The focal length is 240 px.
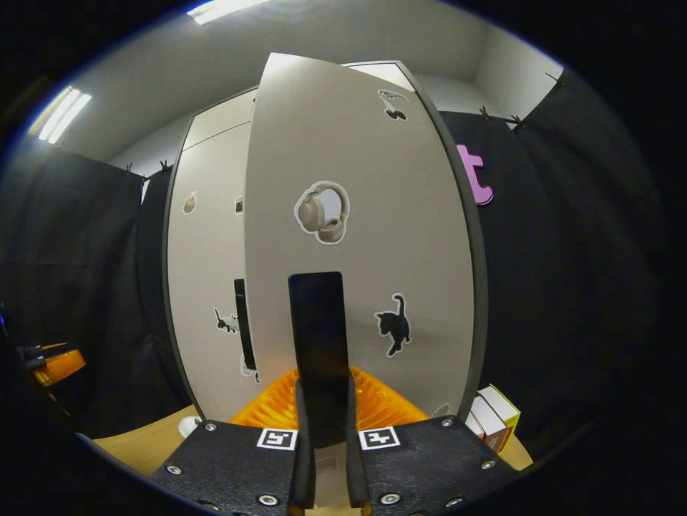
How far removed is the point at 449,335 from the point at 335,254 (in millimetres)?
106

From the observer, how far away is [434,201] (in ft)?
0.49

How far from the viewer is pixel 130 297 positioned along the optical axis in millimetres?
544

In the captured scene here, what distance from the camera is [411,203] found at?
0.15 m

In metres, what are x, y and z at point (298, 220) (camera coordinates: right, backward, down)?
(-0.029, -0.144, -0.028)

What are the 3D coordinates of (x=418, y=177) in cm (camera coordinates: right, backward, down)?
(5.4, -14.9, -6.5)

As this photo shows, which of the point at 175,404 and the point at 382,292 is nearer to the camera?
the point at 382,292

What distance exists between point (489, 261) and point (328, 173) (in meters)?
0.74

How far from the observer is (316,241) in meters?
0.14

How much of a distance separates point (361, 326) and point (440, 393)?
0.339 ft

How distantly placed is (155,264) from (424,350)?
84.5 cm

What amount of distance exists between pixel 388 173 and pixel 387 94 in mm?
100

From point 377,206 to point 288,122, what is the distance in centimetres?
10.3

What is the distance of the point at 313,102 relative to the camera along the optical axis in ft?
0.49

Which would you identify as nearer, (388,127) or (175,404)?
(388,127)

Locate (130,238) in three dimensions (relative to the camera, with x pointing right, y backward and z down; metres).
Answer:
(-0.786, -0.574, -0.092)

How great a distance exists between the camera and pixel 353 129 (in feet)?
0.49

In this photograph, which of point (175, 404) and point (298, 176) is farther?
point (175, 404)

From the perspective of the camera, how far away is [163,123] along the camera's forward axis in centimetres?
120.3

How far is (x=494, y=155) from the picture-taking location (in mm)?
738

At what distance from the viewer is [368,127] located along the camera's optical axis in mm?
149
